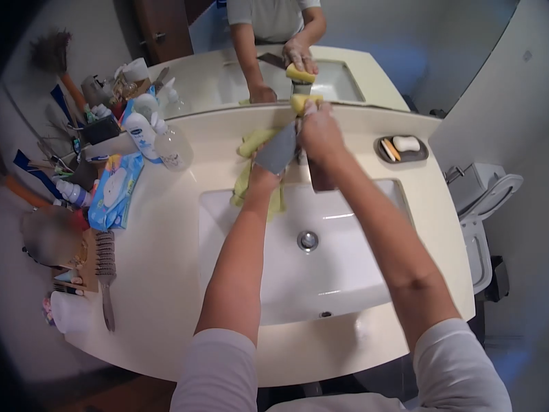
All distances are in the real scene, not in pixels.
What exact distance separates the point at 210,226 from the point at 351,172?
351mm

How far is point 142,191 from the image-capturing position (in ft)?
1.59

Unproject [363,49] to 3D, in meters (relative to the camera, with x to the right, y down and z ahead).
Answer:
(0.862, -1.639, 1.602)

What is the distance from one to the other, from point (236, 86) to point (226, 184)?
567 millimetres

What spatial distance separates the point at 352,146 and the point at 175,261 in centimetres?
52.7

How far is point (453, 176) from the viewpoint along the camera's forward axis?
754mm

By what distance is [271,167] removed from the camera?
0.34 m

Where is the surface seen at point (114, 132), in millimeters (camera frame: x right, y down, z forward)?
(-438, -195, 425)

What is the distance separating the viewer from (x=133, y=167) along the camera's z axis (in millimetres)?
445

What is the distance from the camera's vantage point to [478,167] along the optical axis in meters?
0.67

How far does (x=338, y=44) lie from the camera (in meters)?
1.78

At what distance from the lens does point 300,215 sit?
59.6 cm

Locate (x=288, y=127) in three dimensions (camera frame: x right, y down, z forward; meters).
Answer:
(0.023, -0.138, 0.358)

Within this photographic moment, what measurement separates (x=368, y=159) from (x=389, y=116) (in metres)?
0.14

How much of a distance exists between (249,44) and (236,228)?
635 mm

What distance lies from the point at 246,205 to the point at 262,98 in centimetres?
33.2

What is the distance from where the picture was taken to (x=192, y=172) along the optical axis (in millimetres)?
519

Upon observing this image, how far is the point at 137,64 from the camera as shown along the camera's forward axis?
65.4 centimetres
